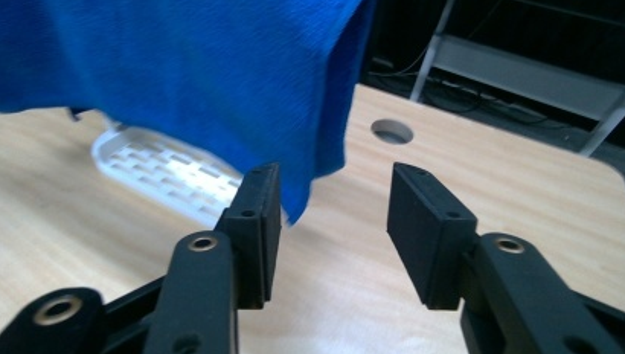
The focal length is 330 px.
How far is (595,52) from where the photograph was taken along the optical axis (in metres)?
1.520

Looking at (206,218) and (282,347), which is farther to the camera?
(206,218)

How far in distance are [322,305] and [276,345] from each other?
39 mm

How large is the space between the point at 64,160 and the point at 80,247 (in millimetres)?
107

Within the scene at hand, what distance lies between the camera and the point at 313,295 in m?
0.229

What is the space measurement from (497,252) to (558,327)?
0.018m

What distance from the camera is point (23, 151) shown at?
0.301 metres

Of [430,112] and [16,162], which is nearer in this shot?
[16,162]

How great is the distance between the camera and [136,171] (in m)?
0.277

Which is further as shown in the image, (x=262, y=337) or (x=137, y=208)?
(x=137, y=208)

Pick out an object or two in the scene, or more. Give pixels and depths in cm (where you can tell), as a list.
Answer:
- cloth (176, 80)
- tray (165, 174): 27.9 cm

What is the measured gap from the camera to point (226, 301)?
0.182 ft

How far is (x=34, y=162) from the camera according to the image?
0.960ft

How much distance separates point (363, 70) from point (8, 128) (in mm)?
1424

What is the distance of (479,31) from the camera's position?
164.6 centimetres

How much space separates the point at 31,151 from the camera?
0.991 ft

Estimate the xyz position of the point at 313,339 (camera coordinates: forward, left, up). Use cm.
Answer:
(20.7, -0.1, -10.2)

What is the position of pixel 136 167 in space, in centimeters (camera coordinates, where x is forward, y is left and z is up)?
(28.1, 15.1, 0.8)
